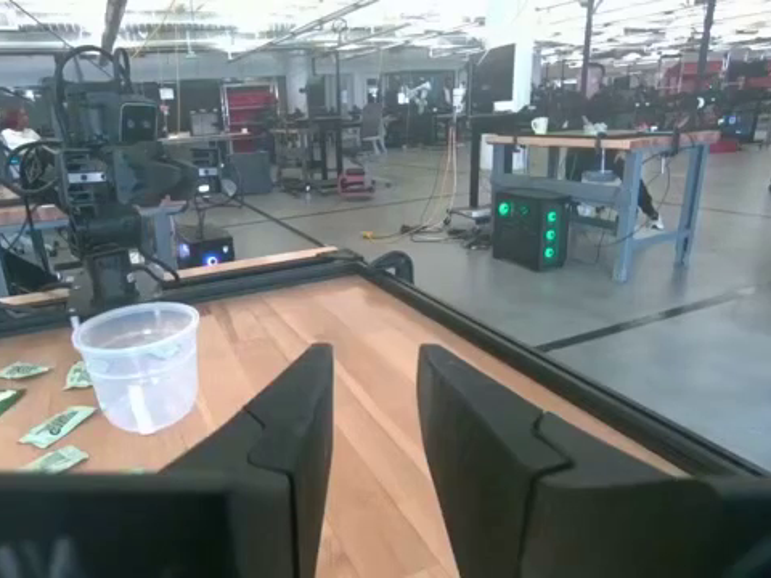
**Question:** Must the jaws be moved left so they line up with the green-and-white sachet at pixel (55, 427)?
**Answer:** Yes.

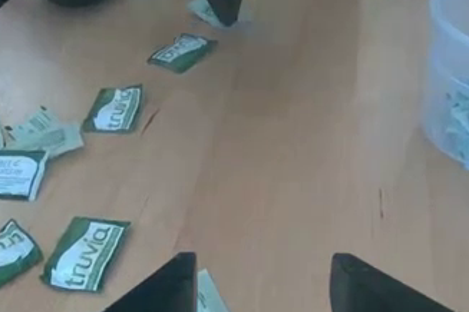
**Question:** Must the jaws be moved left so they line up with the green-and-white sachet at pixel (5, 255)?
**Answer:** Yes.

